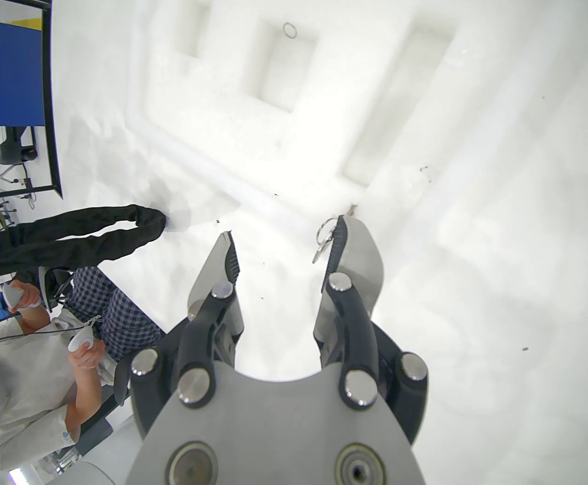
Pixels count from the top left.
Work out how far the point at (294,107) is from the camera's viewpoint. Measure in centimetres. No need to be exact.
about 15 cm
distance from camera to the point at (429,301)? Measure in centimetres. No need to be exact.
about 19 cm
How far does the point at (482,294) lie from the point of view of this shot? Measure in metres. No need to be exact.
about 0.17 m
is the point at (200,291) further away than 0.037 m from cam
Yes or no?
yes
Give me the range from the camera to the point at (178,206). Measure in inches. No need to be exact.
about 11 in
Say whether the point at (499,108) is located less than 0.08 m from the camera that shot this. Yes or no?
no
